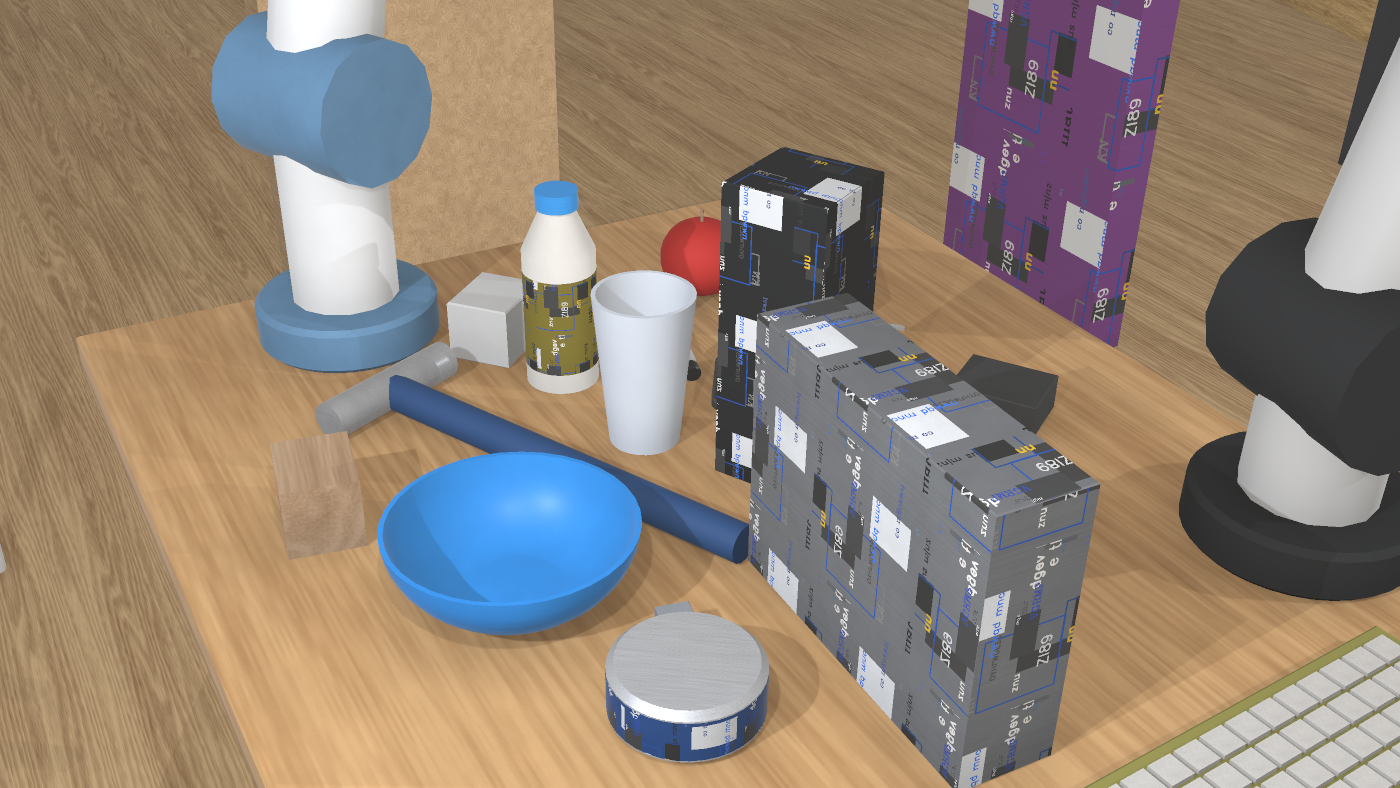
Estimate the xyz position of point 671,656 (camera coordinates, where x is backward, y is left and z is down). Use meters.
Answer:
(-0.765, 0.015, 0.136)

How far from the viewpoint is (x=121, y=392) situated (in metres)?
1.053

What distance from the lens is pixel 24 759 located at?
6.097 feet

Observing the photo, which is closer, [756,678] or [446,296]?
[756,678]

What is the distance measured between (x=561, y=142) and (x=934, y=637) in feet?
10.244

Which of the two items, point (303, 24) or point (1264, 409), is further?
point (303, 24)

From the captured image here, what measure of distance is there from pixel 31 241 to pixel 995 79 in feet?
6.714

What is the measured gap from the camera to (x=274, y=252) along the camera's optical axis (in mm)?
3138

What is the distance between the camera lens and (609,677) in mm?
755

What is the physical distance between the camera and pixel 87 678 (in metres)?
1.989

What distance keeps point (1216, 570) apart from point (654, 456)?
0.362 meters

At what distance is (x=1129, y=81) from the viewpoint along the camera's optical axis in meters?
2.522

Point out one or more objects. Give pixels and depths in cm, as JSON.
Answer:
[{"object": "box", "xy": [917, 534], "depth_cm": 70.9}, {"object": "cup", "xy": [644, 356], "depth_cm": 94.5}]

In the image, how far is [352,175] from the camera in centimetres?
101.1

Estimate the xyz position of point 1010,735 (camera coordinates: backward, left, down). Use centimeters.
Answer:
(-73.0, -15.3, 16.9)

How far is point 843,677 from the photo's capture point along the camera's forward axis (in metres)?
0.805

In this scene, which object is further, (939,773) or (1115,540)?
(1115,540)

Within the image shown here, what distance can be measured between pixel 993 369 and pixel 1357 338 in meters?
0.293
